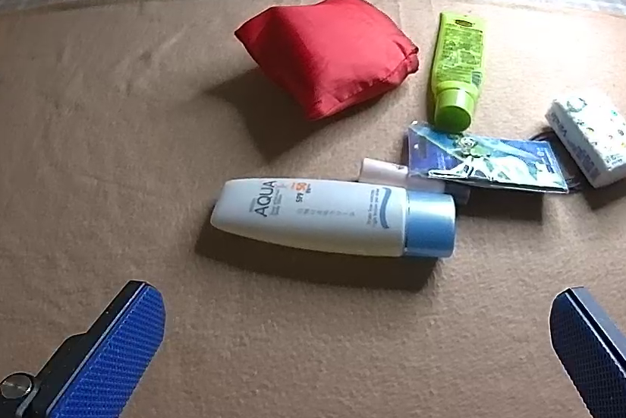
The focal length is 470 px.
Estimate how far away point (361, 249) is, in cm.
26.5
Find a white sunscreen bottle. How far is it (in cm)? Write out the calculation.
Location: (325, 217)
Edges: (215, 204), (455, 228)
Size in the image = sqrt((455 - 215)^2 + (228 - 204)^2) = 241 px
Physical size ≈ 14.5 cm
Distance from the camera = focal length * physical size / size in the image = 470 * 14.5 / 241 = 28.3 cm
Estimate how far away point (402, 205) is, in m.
0.272
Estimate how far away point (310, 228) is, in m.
0.266
